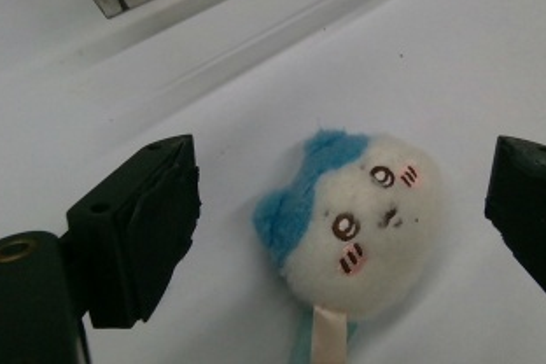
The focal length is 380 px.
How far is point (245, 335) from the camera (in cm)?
13.1
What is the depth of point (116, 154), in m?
0.149
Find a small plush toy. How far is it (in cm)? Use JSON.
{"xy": [347, 226], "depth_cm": 11.7}
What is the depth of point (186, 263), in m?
0.137
